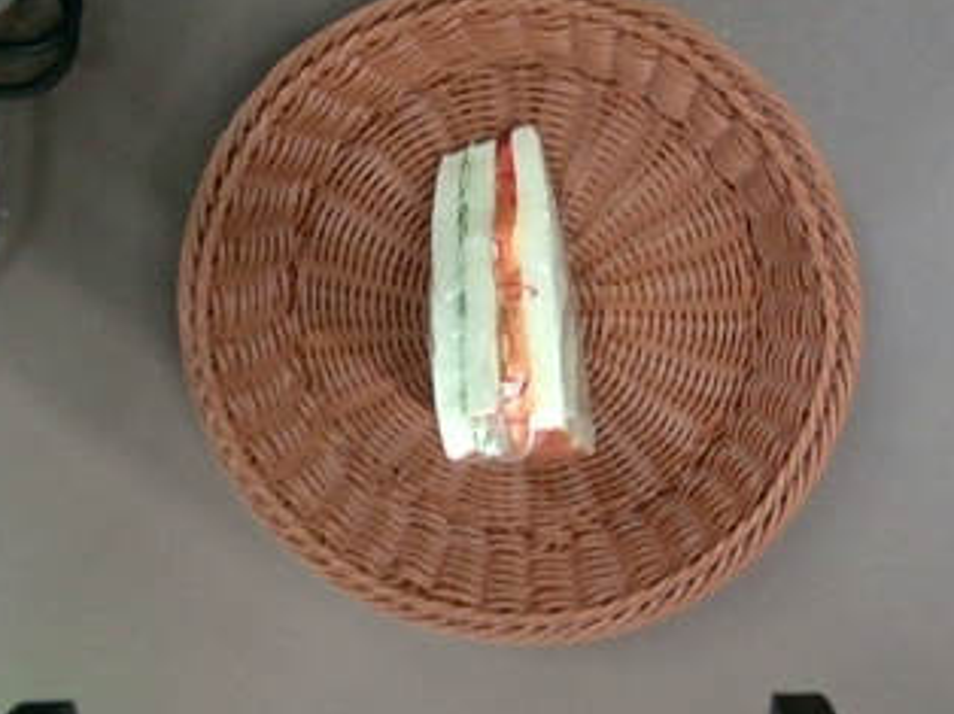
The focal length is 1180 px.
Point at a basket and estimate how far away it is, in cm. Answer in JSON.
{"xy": [718, 281], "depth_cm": 53.6}
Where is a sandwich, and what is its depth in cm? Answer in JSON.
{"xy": [508, 299], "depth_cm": 46.6}
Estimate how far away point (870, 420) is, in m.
0.558
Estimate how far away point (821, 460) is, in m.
0.509
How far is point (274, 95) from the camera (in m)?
0.489
